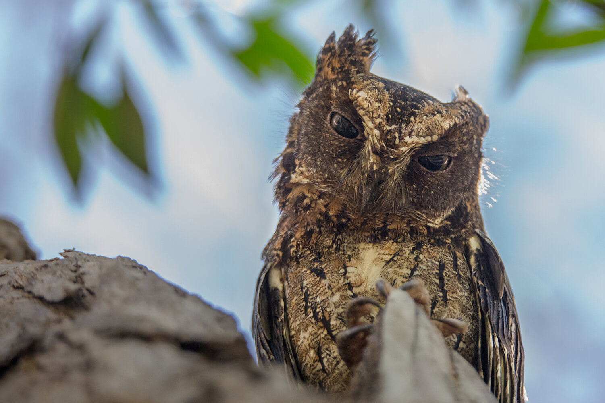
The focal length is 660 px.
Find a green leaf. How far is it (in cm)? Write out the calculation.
Pixel: (70, 122)
Endpoints: (70, 74), (76, 187)
Size in the image = √((76 - 70)² + (187 - 74)²) = 113 px
Real size ≈ 5.3 cm
Distance from the camera = focal length × real size / size in the image = 660 × 5.3 / 113 = 31.0 cm
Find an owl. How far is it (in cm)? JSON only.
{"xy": [381, 223], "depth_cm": 32.0}
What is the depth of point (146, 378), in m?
0.159
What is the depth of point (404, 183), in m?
0.323
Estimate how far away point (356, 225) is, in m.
0.320
